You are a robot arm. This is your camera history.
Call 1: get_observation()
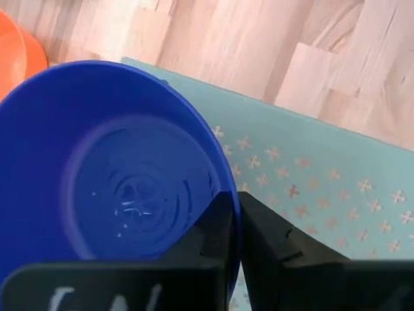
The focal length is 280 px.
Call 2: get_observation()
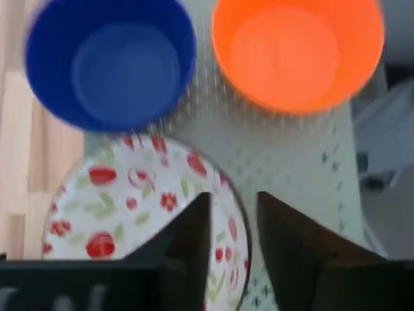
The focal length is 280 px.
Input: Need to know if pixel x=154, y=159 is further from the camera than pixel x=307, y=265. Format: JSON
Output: {"answer": true}
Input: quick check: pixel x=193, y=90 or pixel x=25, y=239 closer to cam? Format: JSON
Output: {"answer": "pixel x=193, y=90"}
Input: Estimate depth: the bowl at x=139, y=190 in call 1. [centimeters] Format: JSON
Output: {"answer_cm": 13.9}
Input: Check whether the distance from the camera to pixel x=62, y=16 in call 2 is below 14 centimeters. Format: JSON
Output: {"answer": false}
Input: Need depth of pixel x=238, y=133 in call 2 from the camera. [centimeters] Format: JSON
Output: {"answer_cm": 23.4}
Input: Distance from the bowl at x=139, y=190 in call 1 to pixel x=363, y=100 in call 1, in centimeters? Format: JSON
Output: {"answer_cm": 24.7}
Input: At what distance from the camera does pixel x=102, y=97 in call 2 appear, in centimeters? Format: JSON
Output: {"answer_cm": 23.3}
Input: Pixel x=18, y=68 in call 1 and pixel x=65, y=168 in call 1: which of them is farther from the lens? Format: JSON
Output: {"answer": "pixel x=18, y=68 in call 1"}
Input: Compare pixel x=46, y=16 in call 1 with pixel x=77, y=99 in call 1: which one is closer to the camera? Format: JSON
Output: {"answer": "pixel x=77, y=99 in call 1"}
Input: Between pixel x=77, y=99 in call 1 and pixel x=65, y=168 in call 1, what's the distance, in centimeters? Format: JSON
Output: {"answer_cm": 4.0}
